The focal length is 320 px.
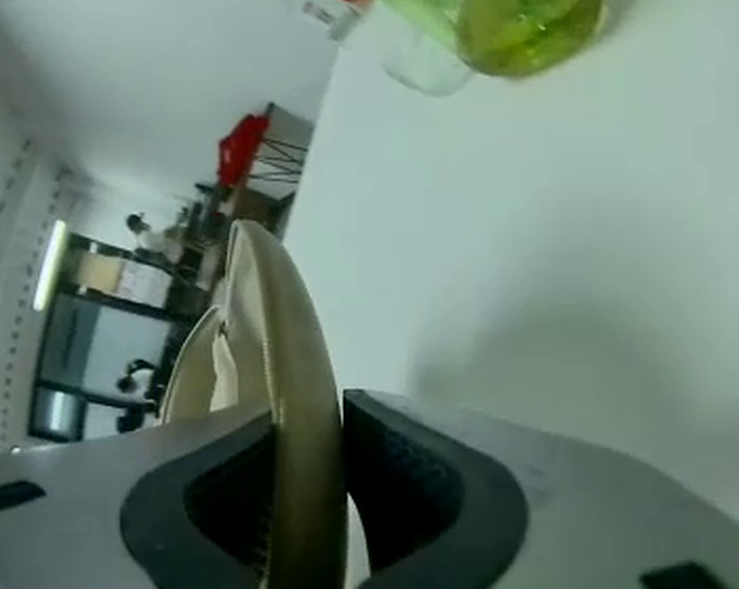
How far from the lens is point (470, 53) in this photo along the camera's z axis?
17.7cm

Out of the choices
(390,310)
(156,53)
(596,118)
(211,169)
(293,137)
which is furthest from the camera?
(211,169)

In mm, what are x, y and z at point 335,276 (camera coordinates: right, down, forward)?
(-38, -20, 363)

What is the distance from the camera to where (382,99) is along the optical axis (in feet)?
1.20

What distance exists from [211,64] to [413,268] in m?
1.47

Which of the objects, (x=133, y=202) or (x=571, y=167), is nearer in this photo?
(x=571, y=167)

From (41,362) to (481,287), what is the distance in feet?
18.06

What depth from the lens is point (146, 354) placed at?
407.9 centimetres

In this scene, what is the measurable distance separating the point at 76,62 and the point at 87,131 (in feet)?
3.55

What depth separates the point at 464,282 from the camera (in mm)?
219

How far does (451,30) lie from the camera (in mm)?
160

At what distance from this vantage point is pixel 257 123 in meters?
1.32

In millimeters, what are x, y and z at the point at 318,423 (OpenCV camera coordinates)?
(-15, 40, 96)

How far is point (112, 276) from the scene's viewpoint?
12.109 feet

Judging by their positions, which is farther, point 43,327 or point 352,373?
point 43,327

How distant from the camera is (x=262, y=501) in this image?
8.4 centimetres

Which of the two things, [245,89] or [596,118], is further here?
[245,89]

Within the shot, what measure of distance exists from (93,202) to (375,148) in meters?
4.89

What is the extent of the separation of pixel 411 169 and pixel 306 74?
47.29 inches

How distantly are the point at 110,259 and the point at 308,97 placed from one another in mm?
4172

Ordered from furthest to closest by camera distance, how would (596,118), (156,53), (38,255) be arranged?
(38,255) > (156,53) > (596,118)

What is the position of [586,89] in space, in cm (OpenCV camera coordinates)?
(14.1, -12.0, 15.6)

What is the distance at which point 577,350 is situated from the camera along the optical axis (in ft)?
0.49
